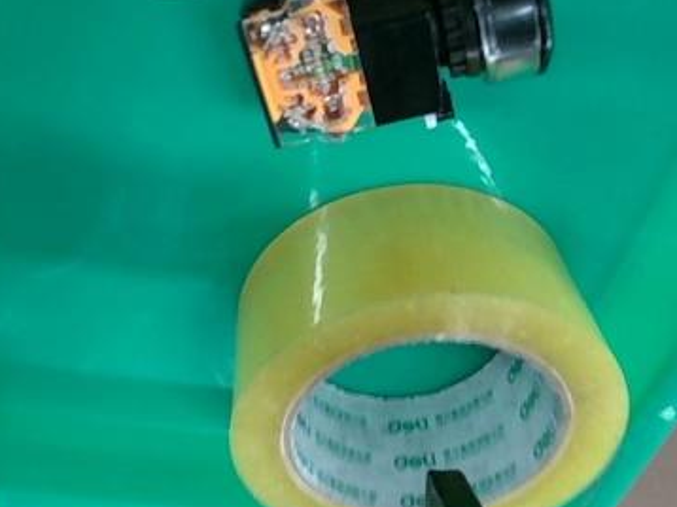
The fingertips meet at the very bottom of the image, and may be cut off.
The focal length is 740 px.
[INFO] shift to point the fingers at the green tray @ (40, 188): Left: 5.4 cm, up: 6.4 cm.
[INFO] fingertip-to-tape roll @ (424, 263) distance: 7.6 cm.
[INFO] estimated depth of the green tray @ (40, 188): 21.4 cm.
